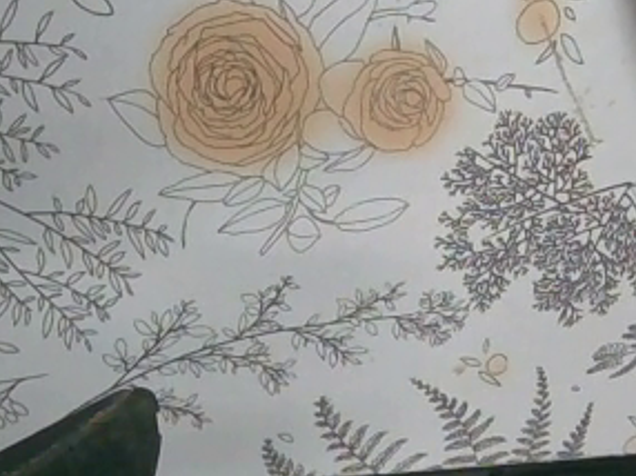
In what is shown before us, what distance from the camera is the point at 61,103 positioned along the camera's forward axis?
0.664ft

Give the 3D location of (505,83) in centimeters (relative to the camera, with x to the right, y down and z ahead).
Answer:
(5.0, -4.1, 23.0)

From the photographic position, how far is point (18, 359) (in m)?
0.22

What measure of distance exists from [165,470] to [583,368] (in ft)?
0.44

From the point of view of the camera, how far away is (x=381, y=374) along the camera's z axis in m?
0.25

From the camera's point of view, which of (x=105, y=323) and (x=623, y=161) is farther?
(x=623, y=161)

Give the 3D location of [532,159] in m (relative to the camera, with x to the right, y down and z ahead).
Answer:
(0.060, -0.022, 0.241)

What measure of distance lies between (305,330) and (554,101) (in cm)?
9.2

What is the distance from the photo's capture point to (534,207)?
0.25 m

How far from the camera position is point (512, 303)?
0.843 ft

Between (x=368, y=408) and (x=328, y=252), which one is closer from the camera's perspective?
(x=328, y=252)

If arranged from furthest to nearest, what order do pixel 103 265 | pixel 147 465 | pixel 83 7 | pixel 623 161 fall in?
pixel 623 161
pixel 103 265
pixel 83 7
pixel 147 465

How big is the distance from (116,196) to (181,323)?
0.123ft

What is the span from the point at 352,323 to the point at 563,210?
70 millimetres

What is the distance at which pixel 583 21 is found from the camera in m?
0.23

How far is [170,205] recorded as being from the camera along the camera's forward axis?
0.714 feet

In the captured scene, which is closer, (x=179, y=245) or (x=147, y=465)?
(x=147, y=465)

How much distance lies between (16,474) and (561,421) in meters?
0.21

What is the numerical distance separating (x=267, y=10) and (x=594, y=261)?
12.4 cm

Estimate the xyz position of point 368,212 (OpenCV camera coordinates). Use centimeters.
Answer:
(1.4, -0.7, 23.3)

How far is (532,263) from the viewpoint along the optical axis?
254mm

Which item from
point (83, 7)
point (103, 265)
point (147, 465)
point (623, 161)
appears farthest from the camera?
point (623, 161)

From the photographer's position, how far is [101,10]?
0.20 m
